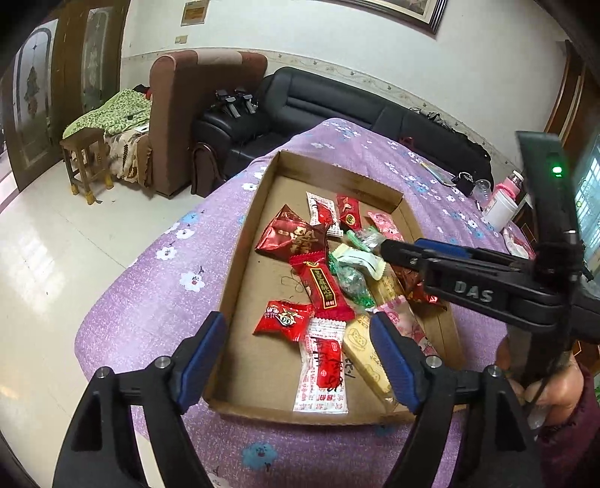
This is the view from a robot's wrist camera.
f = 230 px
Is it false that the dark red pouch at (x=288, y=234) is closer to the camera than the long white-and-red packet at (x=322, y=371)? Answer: yes
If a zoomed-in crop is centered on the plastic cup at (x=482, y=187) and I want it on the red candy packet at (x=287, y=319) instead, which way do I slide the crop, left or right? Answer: left
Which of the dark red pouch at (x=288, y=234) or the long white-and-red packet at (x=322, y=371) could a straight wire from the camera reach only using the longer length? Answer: the dark red pouch
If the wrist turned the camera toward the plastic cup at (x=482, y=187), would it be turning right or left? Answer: right
